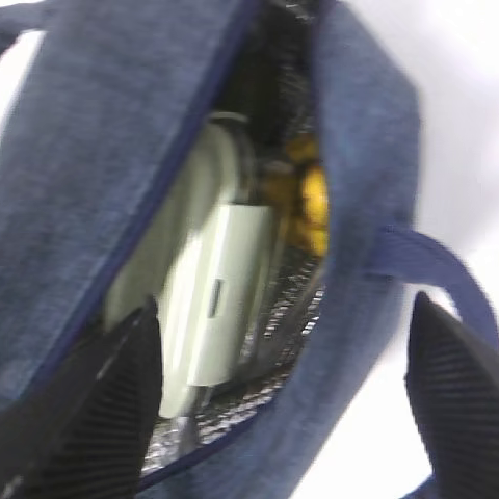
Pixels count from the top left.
Q1. How far ahead along the tool axis is the box at column 214, row 301 from the TCP? Give it in centimetres. Return JSON.
A1. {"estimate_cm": 9.4}

Q2. How much space is there between your fingertips and the pear at column 307, row 199? Give it in centimetres. Return JSON.
A2. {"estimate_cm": 14.9}

Q3. Which direction, left or right, aligns the end effector with the box at column 214, row 301? Return JSON.
A3. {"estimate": "left"}

